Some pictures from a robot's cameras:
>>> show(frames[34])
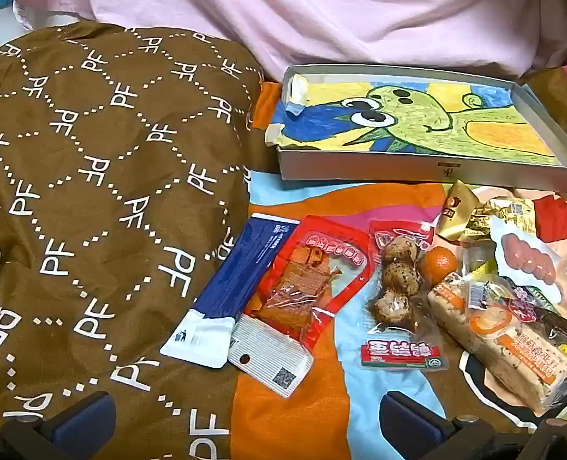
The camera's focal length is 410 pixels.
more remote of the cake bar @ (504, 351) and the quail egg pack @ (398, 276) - The quail egg pack
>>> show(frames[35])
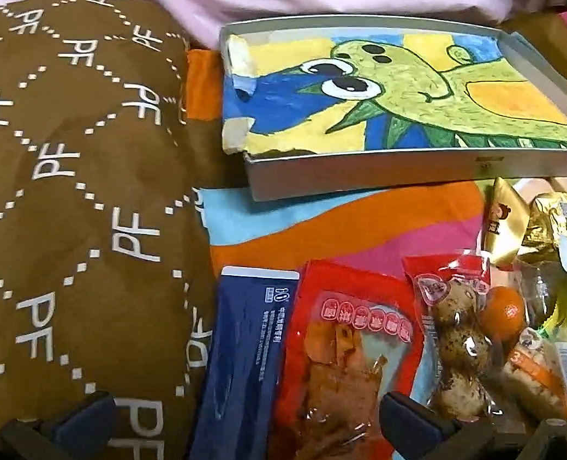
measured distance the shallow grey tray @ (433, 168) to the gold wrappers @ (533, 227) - 3.4 inches
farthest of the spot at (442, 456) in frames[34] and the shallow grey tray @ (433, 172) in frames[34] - The shallow grey tray @ (433, 172) in frames[34]
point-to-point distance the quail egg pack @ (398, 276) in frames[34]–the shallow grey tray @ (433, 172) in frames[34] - 5.2 inches
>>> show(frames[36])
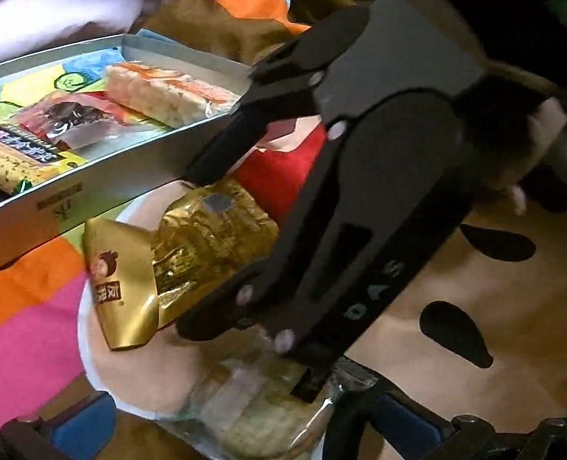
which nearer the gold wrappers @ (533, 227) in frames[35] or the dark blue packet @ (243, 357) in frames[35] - The dark blue packet
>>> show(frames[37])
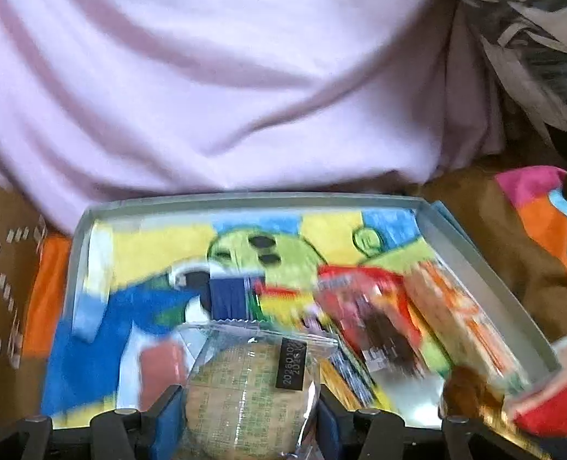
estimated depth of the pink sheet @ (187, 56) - 14.2 inches
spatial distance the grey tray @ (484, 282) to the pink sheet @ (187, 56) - 13.7 inches
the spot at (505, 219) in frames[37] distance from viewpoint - 14.6 inches
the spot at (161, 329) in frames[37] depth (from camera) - 10.8 inches
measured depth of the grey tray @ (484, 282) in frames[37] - 13.8 inches
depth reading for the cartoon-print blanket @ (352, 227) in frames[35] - 10.3 inches
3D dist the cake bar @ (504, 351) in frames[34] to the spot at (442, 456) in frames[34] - 8.4 inches
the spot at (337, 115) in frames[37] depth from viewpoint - 18.0 inches
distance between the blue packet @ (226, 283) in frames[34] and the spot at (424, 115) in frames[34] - 14.2 inches
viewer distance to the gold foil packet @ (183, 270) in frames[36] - 7.0 inches
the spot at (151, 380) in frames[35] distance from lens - 6.3 inches
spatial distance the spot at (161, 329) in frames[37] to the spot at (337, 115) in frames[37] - 12.3 inches
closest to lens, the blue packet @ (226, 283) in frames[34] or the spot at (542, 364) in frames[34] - The spot at (542, 364) in frames[34]
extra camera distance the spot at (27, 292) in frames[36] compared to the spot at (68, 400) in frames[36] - 1.0 inches
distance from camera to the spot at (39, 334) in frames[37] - 9.6 inches
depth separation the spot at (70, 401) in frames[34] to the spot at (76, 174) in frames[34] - 6.0 inches
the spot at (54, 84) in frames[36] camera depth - 13.0 inches
